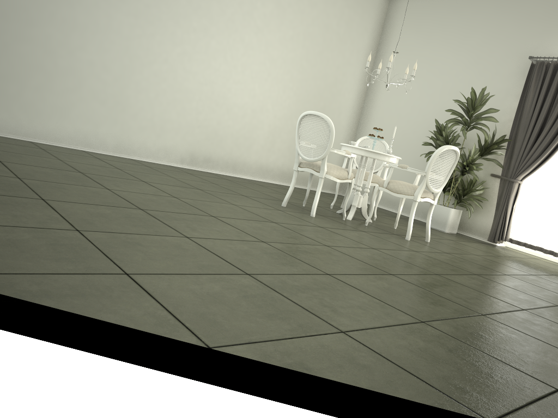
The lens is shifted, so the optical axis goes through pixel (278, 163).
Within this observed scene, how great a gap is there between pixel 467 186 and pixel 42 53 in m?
5.76

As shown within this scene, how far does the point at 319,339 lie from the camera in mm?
1709

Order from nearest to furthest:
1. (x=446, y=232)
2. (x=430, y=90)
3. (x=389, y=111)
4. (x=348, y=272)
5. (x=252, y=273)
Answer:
(x=252, y=273) → (x=348, y=272) → (x=446, y=232) → (x=430, y=90) → (x=389, y=111)

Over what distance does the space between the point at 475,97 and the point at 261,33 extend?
10.4 ft

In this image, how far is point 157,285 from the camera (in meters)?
1.85

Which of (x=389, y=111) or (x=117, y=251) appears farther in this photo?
(x=389, y=111)

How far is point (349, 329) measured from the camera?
6.22 ft

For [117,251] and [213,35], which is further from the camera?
[213,35]

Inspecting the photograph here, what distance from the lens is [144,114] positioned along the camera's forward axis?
6238mm

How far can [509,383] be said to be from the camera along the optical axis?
1.74 metres

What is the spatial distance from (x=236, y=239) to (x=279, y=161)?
194 inches

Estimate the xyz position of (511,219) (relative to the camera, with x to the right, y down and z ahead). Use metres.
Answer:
(3.13, 0.75, 6.47)

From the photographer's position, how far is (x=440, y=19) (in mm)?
8037

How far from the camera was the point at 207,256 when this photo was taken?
8.01ft

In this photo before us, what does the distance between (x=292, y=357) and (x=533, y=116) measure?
6.09 m

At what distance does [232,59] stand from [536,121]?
14.0 feet

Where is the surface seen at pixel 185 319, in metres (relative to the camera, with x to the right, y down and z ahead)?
(-0.31, 0.52, 1.60)

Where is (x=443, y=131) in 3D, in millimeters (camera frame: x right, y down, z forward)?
(2268, -444, 6640)

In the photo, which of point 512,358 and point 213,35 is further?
point 213,35

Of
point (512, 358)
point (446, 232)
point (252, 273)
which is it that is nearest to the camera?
point (512, 358)

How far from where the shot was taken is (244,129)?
24.0 ft

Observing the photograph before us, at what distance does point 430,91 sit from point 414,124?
0.60 m

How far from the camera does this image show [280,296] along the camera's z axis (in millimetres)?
2083
